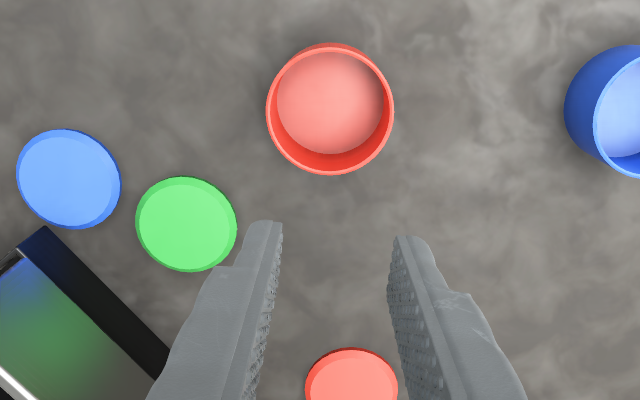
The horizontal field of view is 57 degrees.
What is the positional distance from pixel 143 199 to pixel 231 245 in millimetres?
82

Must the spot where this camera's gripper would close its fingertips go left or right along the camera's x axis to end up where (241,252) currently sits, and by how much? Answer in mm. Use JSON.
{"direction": "left", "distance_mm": 28}

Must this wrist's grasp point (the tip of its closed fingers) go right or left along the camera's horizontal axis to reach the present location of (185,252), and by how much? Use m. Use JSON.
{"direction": "left", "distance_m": 0.119}

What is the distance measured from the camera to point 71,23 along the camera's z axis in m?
0.449

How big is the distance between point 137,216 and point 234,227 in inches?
3.20

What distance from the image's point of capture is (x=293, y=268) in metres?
0.509

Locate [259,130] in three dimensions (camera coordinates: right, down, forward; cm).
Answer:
(-4.9, -5.6, 47.1)

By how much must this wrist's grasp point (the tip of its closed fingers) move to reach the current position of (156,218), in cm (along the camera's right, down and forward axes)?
(-14.1, -0.6, 27.9)

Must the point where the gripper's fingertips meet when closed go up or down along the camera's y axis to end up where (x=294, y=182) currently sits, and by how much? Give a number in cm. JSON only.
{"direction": "up", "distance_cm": 3.6}

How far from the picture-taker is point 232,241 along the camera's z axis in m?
0.495

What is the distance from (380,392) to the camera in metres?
0.535

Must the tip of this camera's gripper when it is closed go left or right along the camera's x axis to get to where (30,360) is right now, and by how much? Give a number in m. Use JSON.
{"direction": "left", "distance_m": 0.198}

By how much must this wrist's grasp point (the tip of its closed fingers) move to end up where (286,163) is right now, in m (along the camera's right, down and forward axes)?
(-0.033, -0.051, 0.272)

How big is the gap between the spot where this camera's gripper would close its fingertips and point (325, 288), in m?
0.312

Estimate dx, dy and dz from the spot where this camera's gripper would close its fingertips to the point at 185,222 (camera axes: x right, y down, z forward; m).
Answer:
(-0.117, -0.002, 0.280)

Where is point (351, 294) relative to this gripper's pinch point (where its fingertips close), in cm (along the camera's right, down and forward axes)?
(2.2, 6.2, 30.8)

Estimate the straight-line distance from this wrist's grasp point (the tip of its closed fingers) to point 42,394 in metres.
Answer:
0.274

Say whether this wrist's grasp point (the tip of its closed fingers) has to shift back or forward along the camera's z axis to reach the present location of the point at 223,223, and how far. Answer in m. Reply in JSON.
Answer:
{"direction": "forward", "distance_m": 0.279}

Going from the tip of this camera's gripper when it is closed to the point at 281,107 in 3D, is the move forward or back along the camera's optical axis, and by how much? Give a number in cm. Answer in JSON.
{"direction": "forward", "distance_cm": 25.5}

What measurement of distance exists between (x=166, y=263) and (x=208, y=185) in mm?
79
